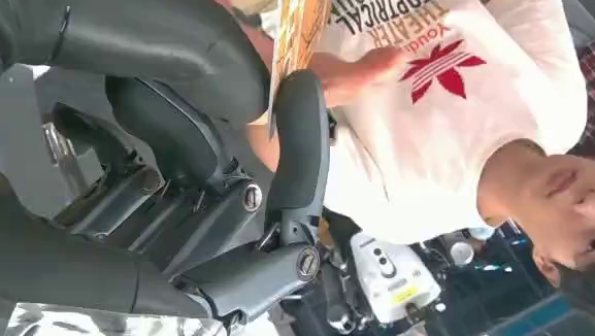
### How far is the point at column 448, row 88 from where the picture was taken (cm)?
It's about 75.1 centimeters away.

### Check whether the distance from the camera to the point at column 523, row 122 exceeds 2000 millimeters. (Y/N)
N

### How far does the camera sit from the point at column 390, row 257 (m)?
Its depth is about 1.873 meters.

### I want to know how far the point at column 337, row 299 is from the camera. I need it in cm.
Estimated at 197.1 centimeters.

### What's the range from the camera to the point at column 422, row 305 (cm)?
Close to 185.4 centimeters.

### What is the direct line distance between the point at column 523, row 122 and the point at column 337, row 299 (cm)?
About 142.5 centimeters apart.

